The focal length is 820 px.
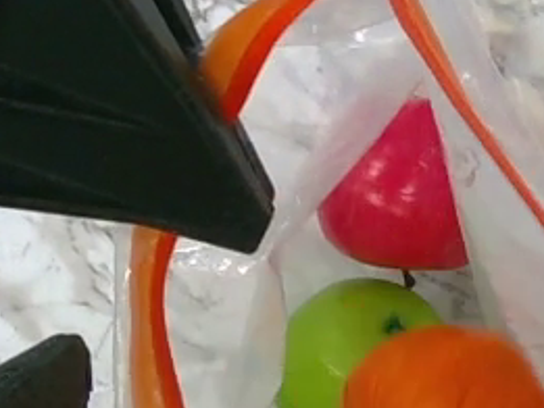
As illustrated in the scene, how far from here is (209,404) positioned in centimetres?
43.8

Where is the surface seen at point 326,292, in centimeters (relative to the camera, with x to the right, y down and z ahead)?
(2.4, 3.9, 35.8)

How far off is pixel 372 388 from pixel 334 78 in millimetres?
230

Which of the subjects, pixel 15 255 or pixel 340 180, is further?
pixel 15 255

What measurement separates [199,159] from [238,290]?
267mm

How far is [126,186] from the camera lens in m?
0.185

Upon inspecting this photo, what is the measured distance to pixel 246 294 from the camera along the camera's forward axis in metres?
0.440

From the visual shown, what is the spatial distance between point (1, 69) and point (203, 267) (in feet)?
0.971

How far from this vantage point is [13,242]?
1.725 feet

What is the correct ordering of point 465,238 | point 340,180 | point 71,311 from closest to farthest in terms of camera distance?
point 465,238 → point 340,180 → point 71,311

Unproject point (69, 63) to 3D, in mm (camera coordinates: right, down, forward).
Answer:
(-39, -27, 166)

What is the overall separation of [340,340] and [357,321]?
11 millimetres

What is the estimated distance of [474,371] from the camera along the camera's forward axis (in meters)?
0.232

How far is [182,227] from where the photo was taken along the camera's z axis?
7.60 inches

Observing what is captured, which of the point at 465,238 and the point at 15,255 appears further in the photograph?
the point at 15,255

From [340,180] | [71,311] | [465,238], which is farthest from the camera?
[71,311]

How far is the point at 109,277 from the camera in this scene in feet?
1.594

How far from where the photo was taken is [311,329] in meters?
0.346

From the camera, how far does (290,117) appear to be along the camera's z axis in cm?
44.6

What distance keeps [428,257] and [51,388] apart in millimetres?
220

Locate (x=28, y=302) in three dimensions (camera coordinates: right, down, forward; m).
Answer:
(-0.145, 0.060, 0.511)

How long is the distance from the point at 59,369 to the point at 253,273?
306mm
